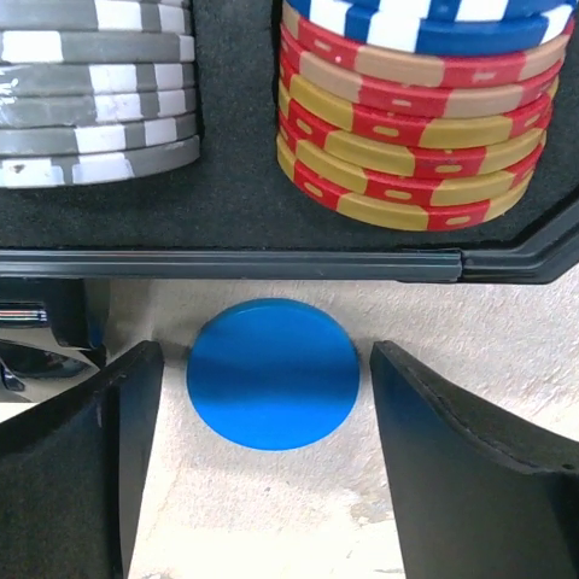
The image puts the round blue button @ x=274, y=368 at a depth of 0.148m.
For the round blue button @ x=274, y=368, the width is 0.049m.
